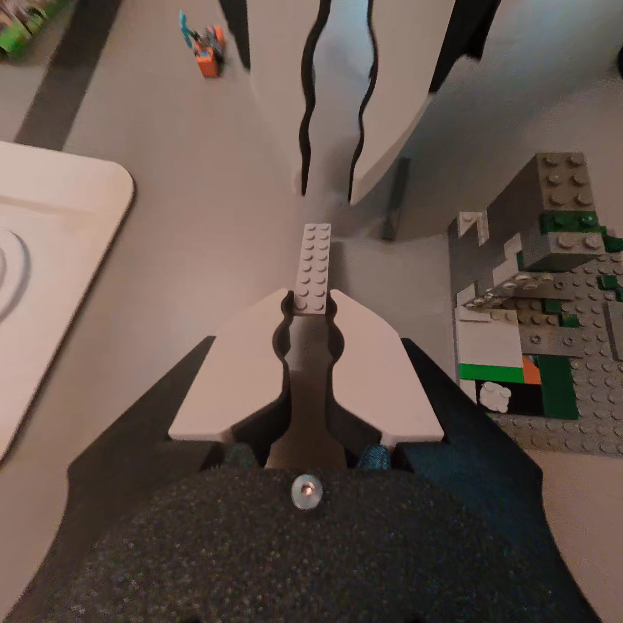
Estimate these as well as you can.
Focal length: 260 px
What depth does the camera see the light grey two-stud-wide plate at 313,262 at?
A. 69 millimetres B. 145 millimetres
B
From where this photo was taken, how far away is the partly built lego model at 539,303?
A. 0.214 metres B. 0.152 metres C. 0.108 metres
B
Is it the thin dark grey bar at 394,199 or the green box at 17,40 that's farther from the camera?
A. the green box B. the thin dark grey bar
A
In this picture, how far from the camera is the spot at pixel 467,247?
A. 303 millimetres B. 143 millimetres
B
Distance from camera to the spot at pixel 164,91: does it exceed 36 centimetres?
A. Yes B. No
B
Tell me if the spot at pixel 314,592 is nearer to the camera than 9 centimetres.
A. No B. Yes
B
